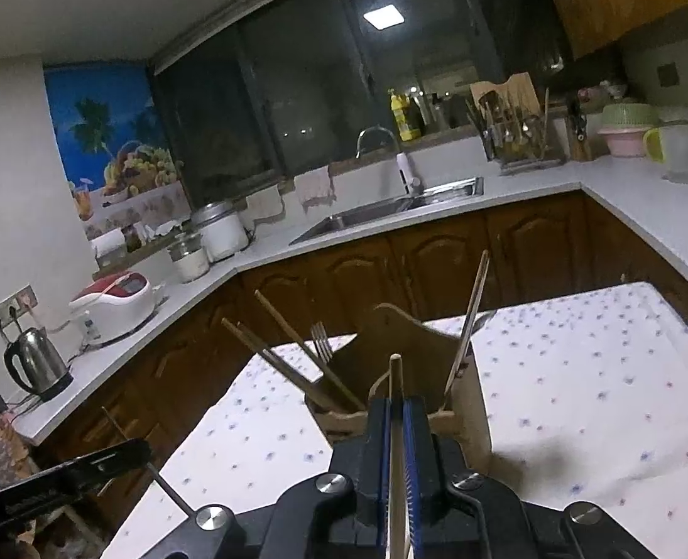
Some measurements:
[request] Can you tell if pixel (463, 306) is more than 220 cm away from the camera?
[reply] No
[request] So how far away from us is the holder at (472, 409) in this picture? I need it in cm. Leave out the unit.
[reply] 30.1
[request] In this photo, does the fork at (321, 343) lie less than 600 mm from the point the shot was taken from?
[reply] Yes
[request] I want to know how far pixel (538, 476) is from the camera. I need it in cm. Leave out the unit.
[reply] 29.9
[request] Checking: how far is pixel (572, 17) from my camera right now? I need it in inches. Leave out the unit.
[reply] 45.6
